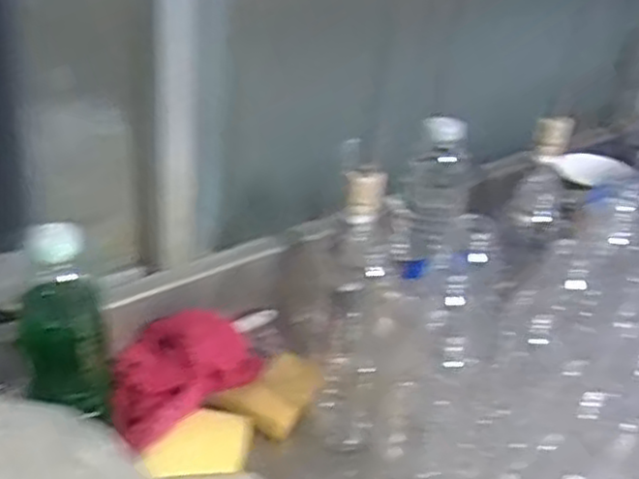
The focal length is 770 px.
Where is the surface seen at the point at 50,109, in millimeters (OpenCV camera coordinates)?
(-232, -112, 654)

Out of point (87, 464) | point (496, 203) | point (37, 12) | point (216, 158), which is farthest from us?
point (496, 203)

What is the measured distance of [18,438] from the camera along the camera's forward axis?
24.4 cm

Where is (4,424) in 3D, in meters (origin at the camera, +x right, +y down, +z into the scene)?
(-0.100, 0.059, 0.241)

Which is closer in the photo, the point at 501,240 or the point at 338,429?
the point at 501,240

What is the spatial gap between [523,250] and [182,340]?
27.8 centimetres

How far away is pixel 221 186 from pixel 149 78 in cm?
15.4

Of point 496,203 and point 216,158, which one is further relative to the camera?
point 496,203

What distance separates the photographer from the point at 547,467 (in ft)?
1.949

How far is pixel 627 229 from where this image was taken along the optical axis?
629 mm

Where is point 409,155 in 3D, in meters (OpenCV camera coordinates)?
(0.086, -0.081, 0.741)

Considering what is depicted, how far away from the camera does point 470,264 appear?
0.602 metres

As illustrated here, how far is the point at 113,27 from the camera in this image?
626mm

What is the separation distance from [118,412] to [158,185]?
20.8 centimetres

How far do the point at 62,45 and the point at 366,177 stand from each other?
0.897ft

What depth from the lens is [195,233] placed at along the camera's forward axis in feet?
2.456

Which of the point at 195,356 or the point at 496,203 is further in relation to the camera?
the point at 496,203

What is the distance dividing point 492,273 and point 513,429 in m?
0.126

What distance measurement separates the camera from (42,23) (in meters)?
0.613

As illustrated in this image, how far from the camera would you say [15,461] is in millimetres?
244

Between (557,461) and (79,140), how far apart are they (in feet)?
1.572

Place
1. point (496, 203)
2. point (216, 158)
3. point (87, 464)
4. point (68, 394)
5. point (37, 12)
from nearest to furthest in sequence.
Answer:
point (87, 464) → point (68, 394) → point (37, 12) → point (216, 158) → point (496, 203)

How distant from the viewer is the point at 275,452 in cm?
64.7
